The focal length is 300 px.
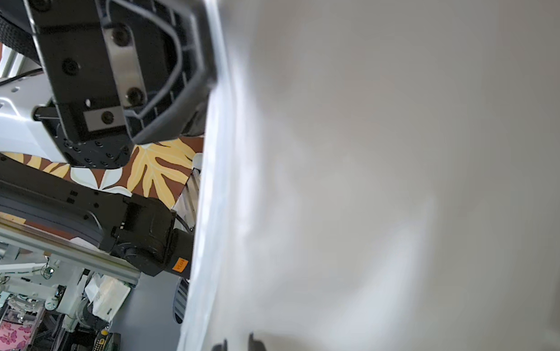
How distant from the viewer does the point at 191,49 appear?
0.073m

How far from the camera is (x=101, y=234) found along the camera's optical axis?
1.164 ft

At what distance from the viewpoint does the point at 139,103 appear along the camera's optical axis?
0.404 ft

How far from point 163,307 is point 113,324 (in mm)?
336

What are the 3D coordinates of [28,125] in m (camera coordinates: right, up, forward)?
(-0.200, 0.037, 0.216)

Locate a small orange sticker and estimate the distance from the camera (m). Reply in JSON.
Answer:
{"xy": [180, 265], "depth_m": 0.434}

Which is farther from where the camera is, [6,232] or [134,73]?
[6,232]

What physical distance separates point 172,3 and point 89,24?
0.227 feet

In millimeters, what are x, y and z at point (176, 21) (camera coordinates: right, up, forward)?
(-27, 37, 76)

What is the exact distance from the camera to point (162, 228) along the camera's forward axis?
416 mm

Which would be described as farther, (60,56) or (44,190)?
(44,190)

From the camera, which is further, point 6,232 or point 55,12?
point 6,232

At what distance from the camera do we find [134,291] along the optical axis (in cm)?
70.4

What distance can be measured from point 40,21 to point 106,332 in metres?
0.814

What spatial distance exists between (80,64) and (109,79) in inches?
0.51

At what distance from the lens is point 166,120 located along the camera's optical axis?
103mm

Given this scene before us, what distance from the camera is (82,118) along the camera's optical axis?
0.132 meters

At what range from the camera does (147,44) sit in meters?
0.115
